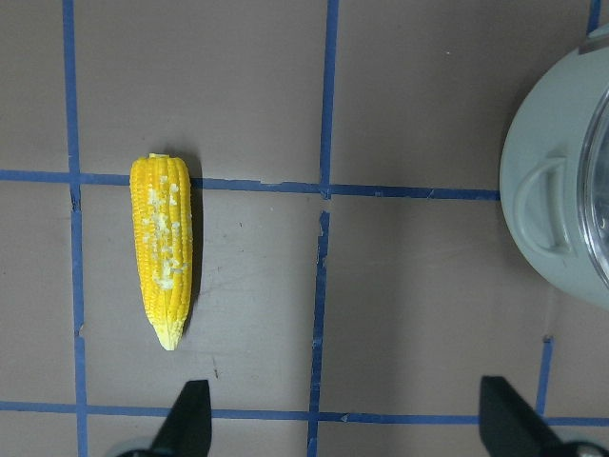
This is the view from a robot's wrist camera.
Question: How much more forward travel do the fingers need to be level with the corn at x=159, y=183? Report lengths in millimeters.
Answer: 224 millimetres

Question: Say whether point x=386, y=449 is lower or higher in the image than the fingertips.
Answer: lower

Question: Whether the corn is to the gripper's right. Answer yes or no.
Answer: no

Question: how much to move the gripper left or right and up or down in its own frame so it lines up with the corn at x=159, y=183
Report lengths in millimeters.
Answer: 140 millimetres to the left, then 72 millimetres up

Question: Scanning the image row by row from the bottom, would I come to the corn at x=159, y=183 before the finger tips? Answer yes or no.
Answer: no

